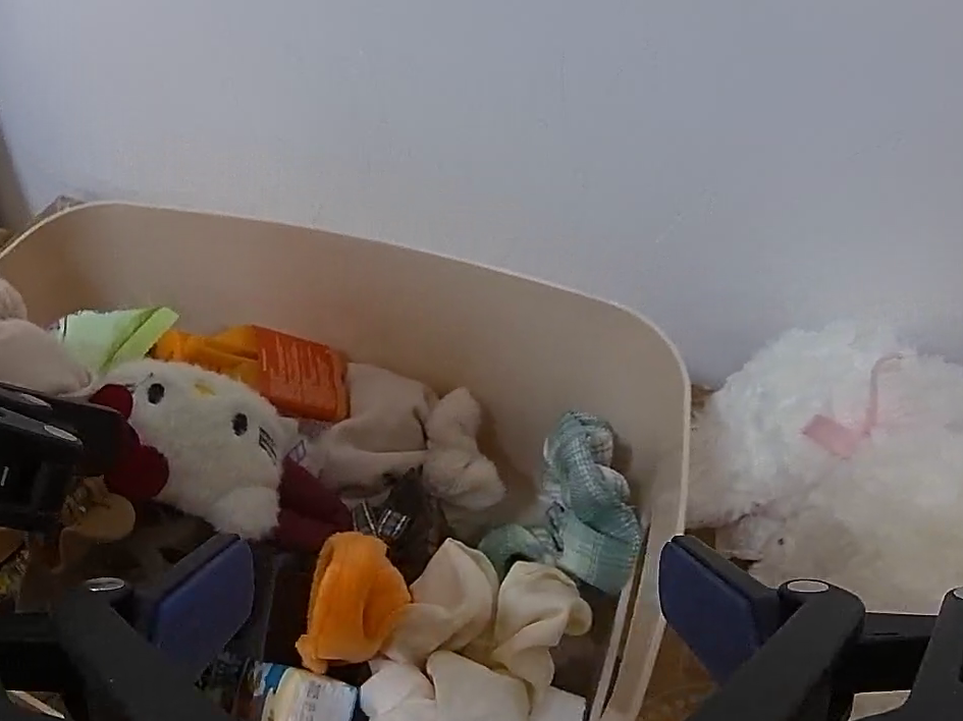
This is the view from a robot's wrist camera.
If the orange scrunchie at (356, 599) got shoved away from the fluffy white plush at (901, 472), would it move to the right from the camera's view?
A. no B. yes
-> A.
If this photo were flipped left to right, which half would the white cat plush at (213, 441) appear in, right or left?
A. left B. right
-> B.
After rotating the image a quarter turn to the left, would the cream scrunchie at (483, 634) sit above or below the white cat plush at (213, 441)?
A. above B. below
-> A.
From the camera's perspective, is 'to the right of the fluffy white plush at (901, 472)' a wrong description of where the orange scrunchie at (356, 599) is?
A. yes B. no
-> A.
Looking from the bottom of the picture upward, is the fluffy white plush at (901, 472) seen earlier than the cream scrunchie at (483, 634)?
A. yes B. no
-> B.
